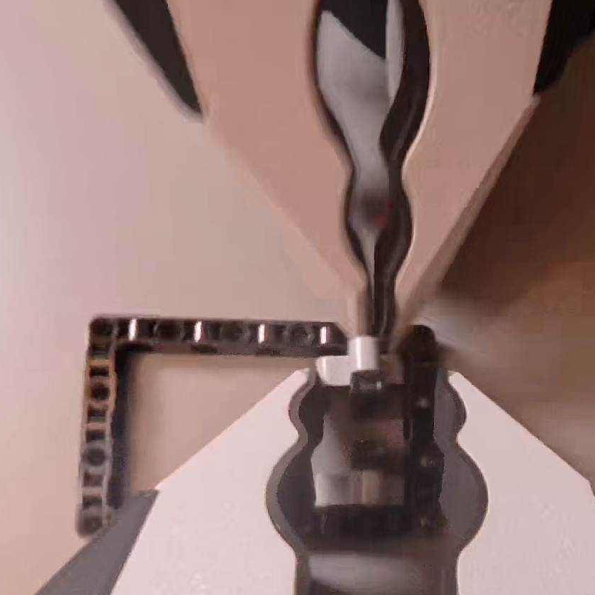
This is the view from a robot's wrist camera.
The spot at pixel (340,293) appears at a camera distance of 127 millimeters.
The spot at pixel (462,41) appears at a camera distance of 102 millimeters.
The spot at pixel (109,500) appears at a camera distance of 144 millimeters.
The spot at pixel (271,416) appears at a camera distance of 113 millimeters.
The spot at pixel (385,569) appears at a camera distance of 138 millimeters.
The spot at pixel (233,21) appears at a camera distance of 99 millimeters.
